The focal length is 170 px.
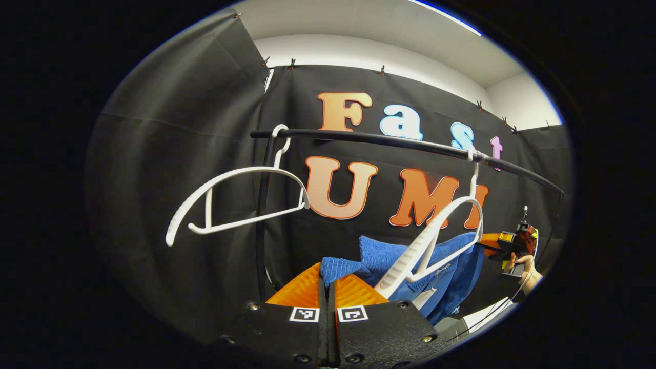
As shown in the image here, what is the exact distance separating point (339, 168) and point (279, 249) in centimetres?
59.7

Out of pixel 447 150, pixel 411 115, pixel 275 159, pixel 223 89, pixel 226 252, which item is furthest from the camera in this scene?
pixel 411 115

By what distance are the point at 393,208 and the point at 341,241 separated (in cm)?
31.4

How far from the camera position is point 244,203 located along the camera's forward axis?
2.225ft

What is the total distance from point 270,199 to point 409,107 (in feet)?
2.915

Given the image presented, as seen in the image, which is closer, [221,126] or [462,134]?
[221,126]

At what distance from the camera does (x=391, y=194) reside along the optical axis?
0.712 metres

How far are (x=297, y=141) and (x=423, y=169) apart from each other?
621 mm

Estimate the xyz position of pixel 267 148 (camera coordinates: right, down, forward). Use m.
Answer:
(-0.111, -0.082, 0.282)

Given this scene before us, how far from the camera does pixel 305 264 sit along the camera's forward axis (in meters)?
0.826

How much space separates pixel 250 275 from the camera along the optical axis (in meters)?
0.683

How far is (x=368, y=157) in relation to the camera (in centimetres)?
71.4

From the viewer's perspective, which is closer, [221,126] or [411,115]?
[221,126]

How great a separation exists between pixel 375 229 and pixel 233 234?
660 mm

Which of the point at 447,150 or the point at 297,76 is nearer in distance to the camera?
the point at 447,150

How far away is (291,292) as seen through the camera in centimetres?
8.5

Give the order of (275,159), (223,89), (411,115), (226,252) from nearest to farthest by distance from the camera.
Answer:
(275,159), (223,89), (226,252), (411,115)

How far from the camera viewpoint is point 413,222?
27.75 inches

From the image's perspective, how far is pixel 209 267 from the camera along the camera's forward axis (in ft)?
1.465

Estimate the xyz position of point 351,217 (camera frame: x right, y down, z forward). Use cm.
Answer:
(11.3, 16.2, 75.1)

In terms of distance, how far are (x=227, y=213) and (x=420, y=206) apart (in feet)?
2.818

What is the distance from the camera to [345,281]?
105mm

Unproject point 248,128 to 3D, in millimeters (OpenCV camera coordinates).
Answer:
(-372, -310, 660)
